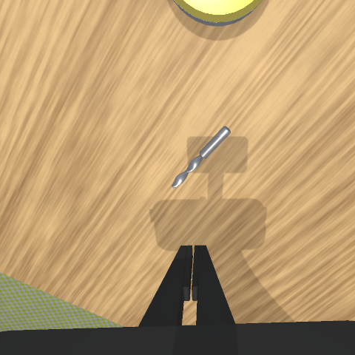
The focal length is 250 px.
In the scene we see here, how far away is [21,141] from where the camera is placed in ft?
0.896

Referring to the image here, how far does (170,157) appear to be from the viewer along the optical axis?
10.25 inches

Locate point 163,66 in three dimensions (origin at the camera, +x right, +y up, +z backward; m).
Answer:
(-0.010, 0.097, -0.224)

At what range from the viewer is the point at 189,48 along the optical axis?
0.215 m

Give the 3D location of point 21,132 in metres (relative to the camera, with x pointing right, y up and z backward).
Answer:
(-0.147, 0.044, -0.269)

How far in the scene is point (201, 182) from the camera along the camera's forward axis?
0.879 ft

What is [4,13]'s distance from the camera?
22.5cm

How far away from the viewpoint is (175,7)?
0.204 m

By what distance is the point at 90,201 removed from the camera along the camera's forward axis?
29.5 centimetres

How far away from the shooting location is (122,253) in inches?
12.72

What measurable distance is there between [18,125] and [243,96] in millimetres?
216

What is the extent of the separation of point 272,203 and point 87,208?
0.676 ft

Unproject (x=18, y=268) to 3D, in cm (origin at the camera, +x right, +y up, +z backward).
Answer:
(-19.5, -11.4, -35.1)

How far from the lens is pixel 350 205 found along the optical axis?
258mm
